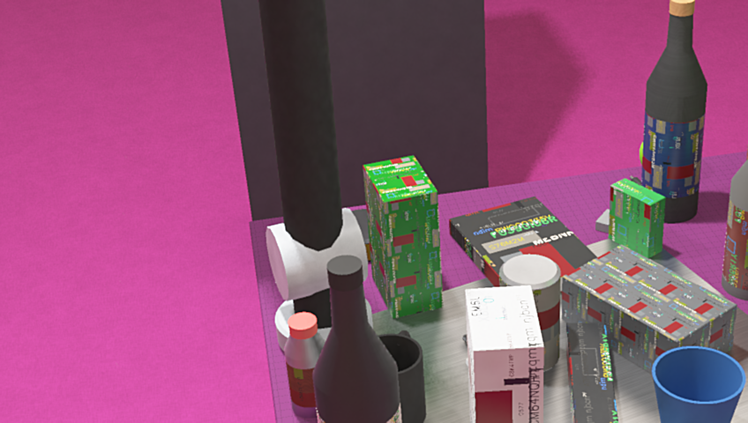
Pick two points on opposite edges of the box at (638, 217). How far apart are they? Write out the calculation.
Physical span ≈ 7.1 cm
Edges: (610, 216), (664, 219)
Span in pixels = √((664 - 610)² + (219 - 216)²) = 54 px
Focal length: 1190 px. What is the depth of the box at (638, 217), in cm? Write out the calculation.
Distance from the camera = focal length × physical span / span in pixels = 1190 × 7.1 / 54 = 156.5 cm
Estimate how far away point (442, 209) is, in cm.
165.6
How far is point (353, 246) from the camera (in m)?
1.329
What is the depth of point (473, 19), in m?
2.716
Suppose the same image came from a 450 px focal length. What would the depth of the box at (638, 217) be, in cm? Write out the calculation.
Distance from the camera = focal length × physical span / span in pixels = 450 × 7.1 / 54 = 59.2 cm
